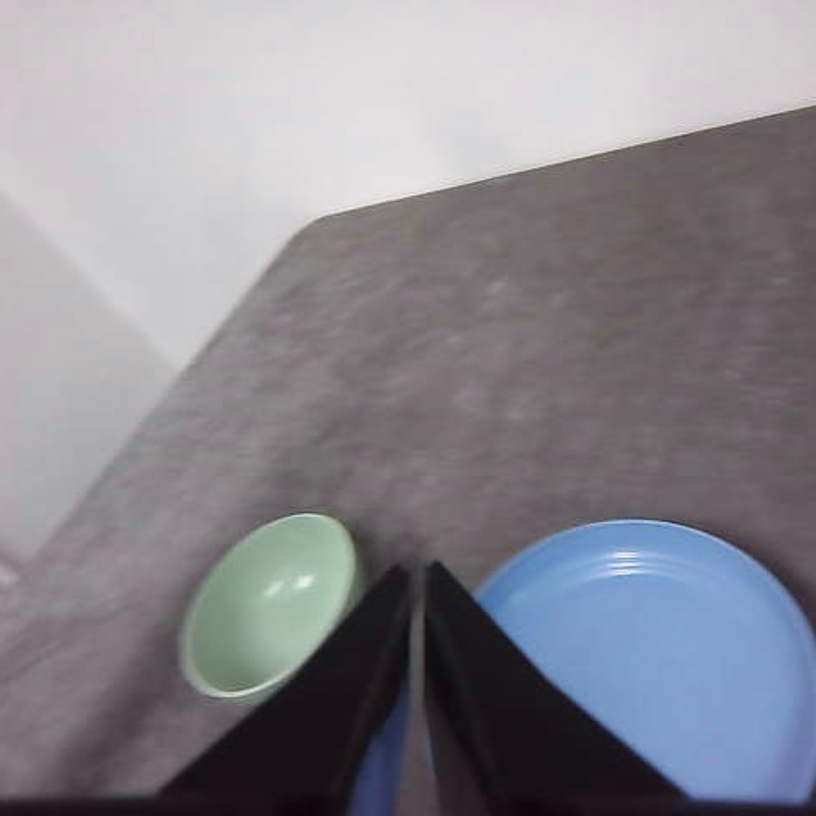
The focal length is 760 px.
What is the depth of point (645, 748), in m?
0.374
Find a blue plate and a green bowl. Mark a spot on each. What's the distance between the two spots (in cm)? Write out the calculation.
Blue plate: at (668, 633), depth: about 40.7 cm
Green bowl: at (281, 590), depth: about 59.0 cm
Gap across the image: about 23.7 cm
Depth gap = 59.0 - 40.7 = 18.3 cm
Total distance = sqrt(gap across the image^2 + depth gap^2) = sqrt(23.7^2 + 18.3^2) = 29.9 cm
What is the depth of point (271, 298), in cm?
97.0
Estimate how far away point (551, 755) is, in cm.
7.2
